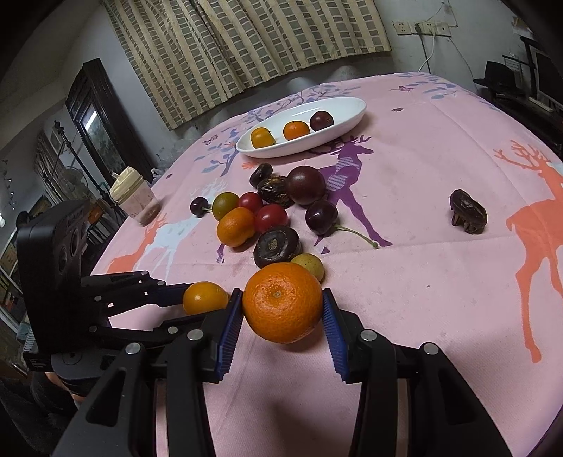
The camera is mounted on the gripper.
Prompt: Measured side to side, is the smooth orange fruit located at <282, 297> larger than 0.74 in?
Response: yep

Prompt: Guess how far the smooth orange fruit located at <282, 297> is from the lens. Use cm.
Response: 10.2 cm

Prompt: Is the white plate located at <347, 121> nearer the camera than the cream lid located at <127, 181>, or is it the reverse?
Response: the white plate

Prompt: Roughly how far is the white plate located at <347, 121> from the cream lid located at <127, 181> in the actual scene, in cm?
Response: 41.4 cm

